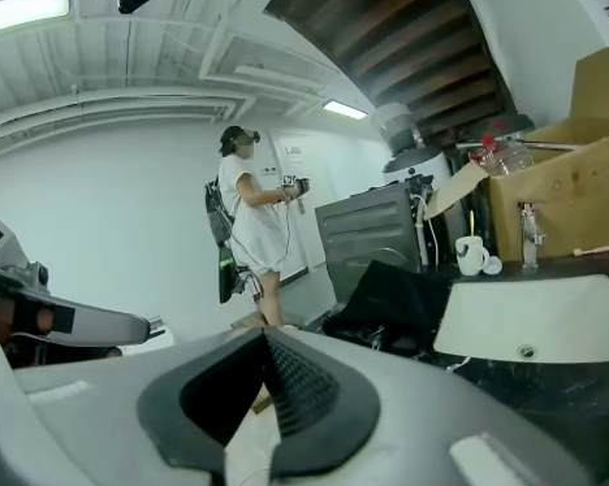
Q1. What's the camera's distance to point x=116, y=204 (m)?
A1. Somewhere near 1.237 m.

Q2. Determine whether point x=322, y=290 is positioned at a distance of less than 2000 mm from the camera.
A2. no

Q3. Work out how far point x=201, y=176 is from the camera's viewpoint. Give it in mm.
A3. It's 1818 mm away.

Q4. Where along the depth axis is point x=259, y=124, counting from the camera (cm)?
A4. It's roughly 243.4 cm from the lens.

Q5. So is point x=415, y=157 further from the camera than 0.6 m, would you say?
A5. yes

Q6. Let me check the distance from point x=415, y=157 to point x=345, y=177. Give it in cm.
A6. Roughly 228.3 cm.

